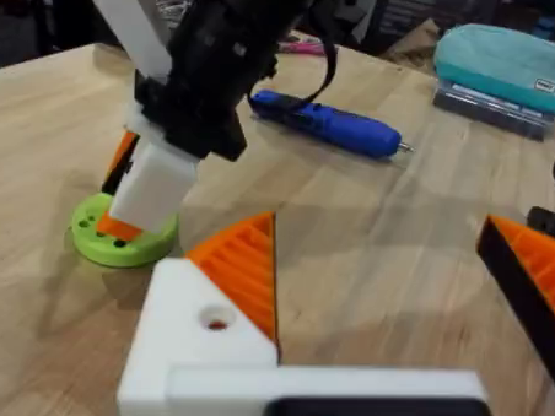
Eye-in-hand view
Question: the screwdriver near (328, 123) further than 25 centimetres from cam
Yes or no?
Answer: Yes

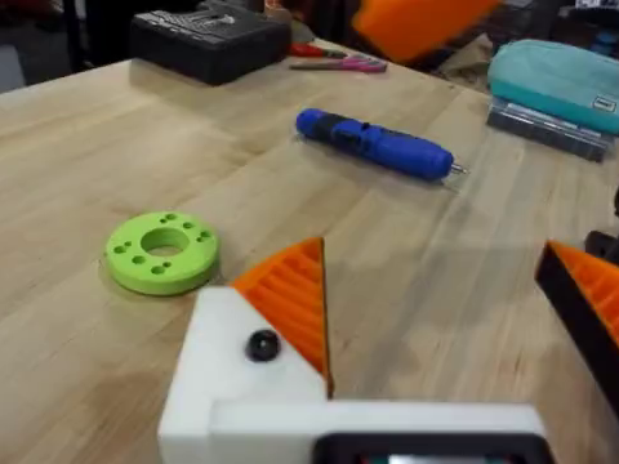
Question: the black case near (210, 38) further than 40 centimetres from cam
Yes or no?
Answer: Yes

